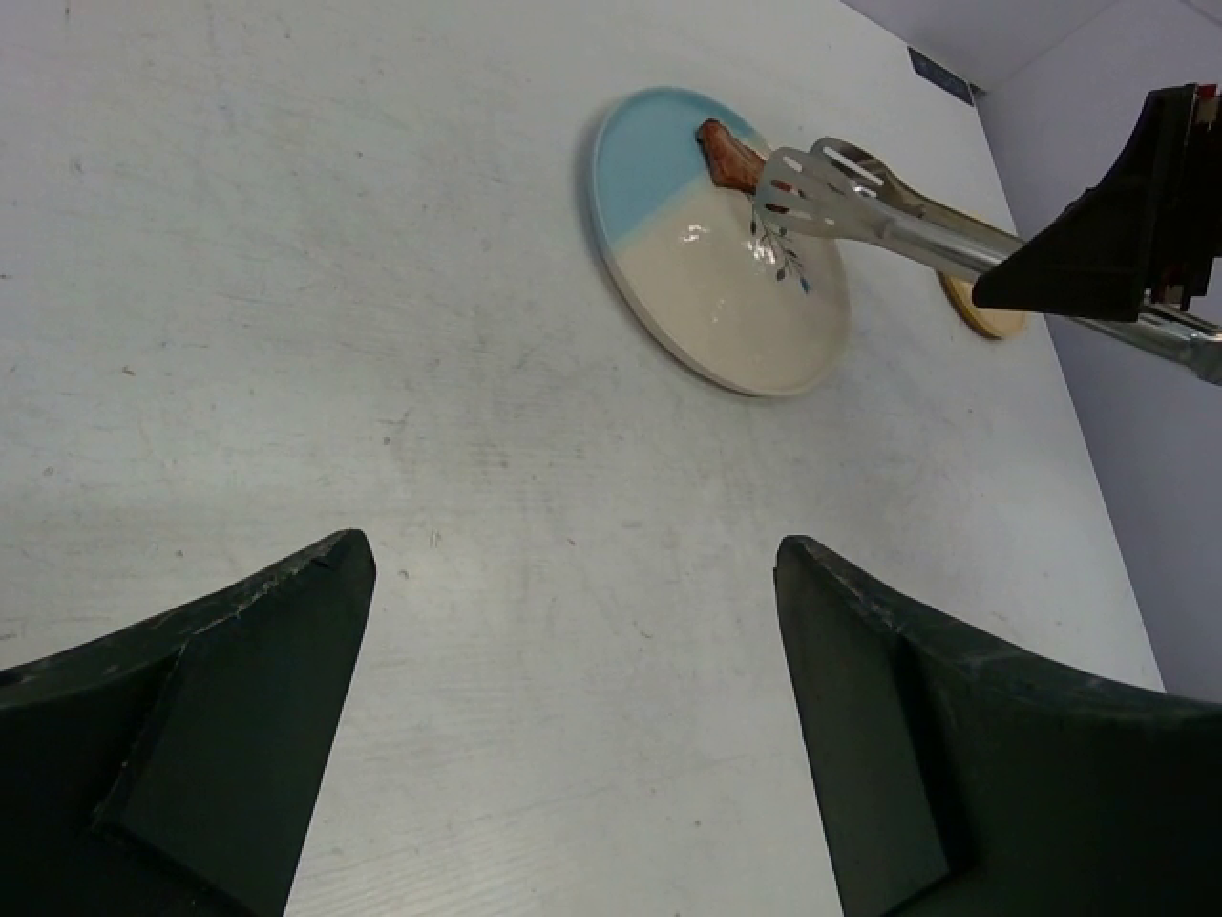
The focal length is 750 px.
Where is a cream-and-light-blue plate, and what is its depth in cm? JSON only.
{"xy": [745, 300], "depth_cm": 45.8}
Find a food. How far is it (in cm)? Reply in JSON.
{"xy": [736, 167], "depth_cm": 47.6}
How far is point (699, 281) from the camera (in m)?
0.438
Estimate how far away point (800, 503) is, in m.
0.443
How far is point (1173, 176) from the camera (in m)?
0.331
